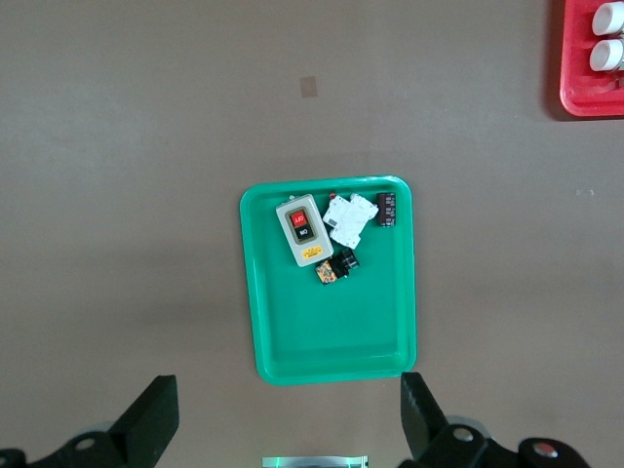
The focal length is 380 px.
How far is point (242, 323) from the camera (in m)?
0.638
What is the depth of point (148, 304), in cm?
63.1
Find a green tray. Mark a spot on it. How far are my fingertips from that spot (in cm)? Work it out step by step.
Where the fingertips would meet: at (291, 381), depth ≈ 16.4 cm
Green tray: at (331, 341), depth ≈ 64.5 cm
Ahead = object depth - fingertip depth = 64.5 - 16.4 = 48.1 cm
Right of the fingertips ≈ 3.9 cm
Down from the fingertips ≈ 11.4 cm
Straight-line distance = sqrt(ahead^2 + right^2 + down^2) = sqrt(48.1^2 + 3.9^2 + 11.4^2) = 49.6 cm
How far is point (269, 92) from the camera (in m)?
0.578
